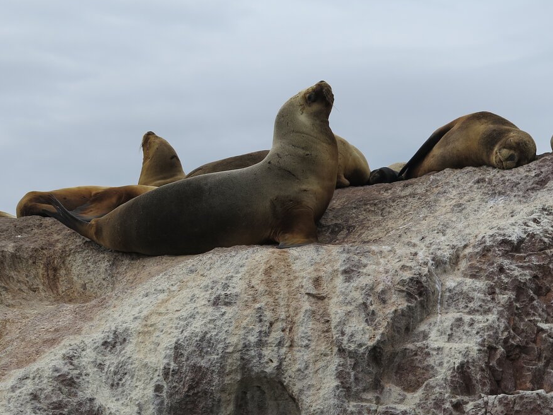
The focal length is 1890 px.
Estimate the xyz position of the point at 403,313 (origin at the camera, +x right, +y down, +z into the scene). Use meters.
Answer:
(0.68, 0.57, 10.10)

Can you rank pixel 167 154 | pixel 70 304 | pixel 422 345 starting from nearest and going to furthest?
pixel 422 345
pixel 70 304
pixel 167 154

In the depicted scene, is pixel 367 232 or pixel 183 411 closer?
pixel 183 411

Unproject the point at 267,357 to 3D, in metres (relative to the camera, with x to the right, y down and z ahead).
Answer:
(-0.05, 0.80, 10.08)

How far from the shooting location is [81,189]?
19156mm

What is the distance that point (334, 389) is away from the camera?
9.58 m

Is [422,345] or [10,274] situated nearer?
[422,345]

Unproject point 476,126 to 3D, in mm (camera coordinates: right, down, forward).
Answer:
(1714, -695, 16156)

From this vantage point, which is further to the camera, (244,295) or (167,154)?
(167,154)

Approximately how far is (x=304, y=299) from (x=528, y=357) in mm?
1464

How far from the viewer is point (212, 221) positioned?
540 inches

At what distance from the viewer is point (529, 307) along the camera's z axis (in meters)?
10.2

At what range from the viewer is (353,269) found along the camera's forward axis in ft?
35.6

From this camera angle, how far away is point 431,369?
31.5 feet

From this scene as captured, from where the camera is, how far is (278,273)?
11119 millimetres

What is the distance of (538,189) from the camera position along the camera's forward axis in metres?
12.4

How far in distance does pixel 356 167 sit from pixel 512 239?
721 centimetres

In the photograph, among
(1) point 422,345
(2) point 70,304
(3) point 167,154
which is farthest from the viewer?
(3) point 167,154

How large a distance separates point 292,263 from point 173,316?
0.82m

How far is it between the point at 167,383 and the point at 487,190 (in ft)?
12.1

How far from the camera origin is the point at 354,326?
1006cm

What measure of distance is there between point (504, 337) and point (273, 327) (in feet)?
4.38

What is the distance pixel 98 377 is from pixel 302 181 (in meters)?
3.82
